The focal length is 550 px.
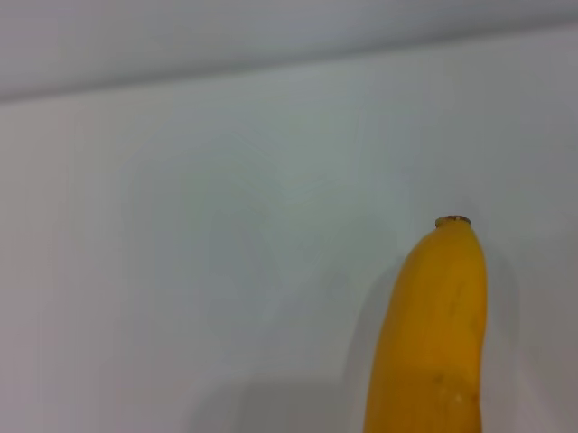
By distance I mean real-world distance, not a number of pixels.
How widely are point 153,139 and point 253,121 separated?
6.5cm

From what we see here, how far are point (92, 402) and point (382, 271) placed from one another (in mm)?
154

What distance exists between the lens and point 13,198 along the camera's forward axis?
33.0 centimetres

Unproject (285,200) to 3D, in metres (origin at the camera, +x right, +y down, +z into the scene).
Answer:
(0.002, -0.011, 0.319)

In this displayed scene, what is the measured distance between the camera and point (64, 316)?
0.925ft

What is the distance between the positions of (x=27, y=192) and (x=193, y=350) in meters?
0.15

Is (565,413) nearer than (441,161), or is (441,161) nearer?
(565,413)

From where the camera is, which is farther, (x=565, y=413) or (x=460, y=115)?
(x=460, y=115)

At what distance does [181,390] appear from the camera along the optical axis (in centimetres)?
25.6

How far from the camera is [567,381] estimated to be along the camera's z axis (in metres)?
0.25

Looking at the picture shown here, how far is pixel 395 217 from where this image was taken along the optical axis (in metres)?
0.31

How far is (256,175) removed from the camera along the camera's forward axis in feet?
1.09

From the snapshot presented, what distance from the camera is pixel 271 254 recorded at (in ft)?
0.98

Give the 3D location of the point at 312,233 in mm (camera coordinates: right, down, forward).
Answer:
(16, 8, 305)

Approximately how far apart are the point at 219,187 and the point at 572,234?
19.6cm

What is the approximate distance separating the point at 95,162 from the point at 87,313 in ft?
0.34

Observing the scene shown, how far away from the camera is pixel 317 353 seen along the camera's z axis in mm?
263

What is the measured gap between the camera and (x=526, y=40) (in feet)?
1.30

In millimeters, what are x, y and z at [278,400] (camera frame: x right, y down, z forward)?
(-2, 83, 251)

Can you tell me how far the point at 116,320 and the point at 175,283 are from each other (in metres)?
0.03
